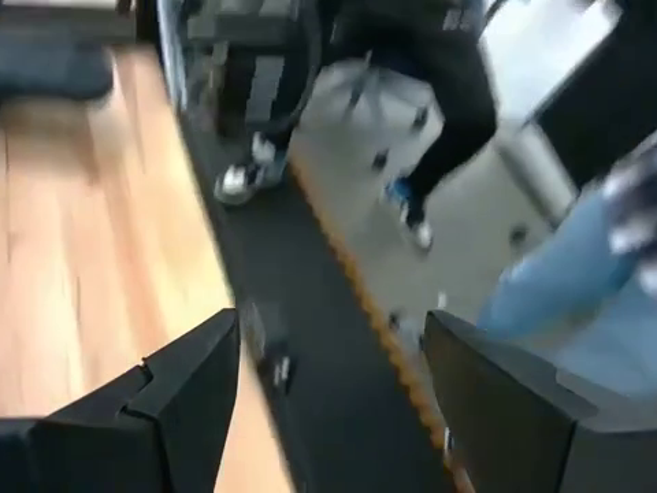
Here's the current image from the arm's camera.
### What's the range from the camera to the point at (362, 284)? I need it in cm. Use a full sentence.
The camera depth at the point at (362, 284) is 148 cm.

### Estimate the distance from the camera to the point at (333, 303). I need it in cm. Use a full sentence.
Looking through the camera, the point at (333, 303) is about 139 cm away.

### Please tell me the depth of the point at (375, 292) as seen from the camera. I need it in cm. Use a full sentence.
The estimated depth of the point at (375, 292) from the camera is 152 cm.

### Distance of the point at (164, 132) from the lens? I need it in cm. Use a full sentence.
The estimated depth of the point at (164, 132) from the camera is 51 cm.

### Which of the point at (263, 192) and the point at (247, 456) is the camera farther from? Use a full sentence.
Of the point at (263, 192) and the point at (247, 456), the more remote from the camera is the point at (263, 192).

### Using depth, how far is the point at (247, 456) from the point at (263, 192)? I need it in cm. Use a full sentence.
The estimated distance from the point at (263, 192) to the point at (247, 456) is 123 cm.

### What is the distance between the camera and the point at (385, 464)? I need it in cm. Use a full sentence.
The range from the camera to the point at (385, 464) is 118 cm.

### Tell me the distance between the point at (164, 132) and the point at (375, 292). I need it in cm. Use a full sentence.
Measured point to point, the point at (164, 132) and the point at (375, 292) are 111 cm apart.

